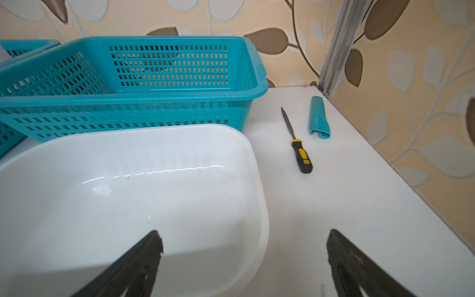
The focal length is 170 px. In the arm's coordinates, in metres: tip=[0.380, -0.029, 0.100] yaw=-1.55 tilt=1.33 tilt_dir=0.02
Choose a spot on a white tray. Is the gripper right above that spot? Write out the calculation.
White tray: pixel (91, 189)
Spot straight below the gripper: (241, 282)
Offset right in the image ~ -0.190 m
Offset up in the image ~ 0.086 m
Image right, in the arm's axes = (cos(yaw), sin(yaw)) = (cos(-1.55), sin(-1.55)) = (0.021, -1.000)
Image up, in the arm's axes = (-sin(yaw), cos(yaw)) = (1.000, 0.021)
Move = offset right * image right + offset up * image up = -0.190 * (0.021, -1.000) + 0.086 * (1.000, 0.021) = (0.082, 0.192) m
New position = tip + move = (0.380, -0.029) + (0.082, 0.192) = (0.462, 0.163) m
Distance to move = sqrt(0.082**2 + 0.192**2) = 0.209 m
Lined up (within 0.02 m)? 0.209 >= 0.02, so no
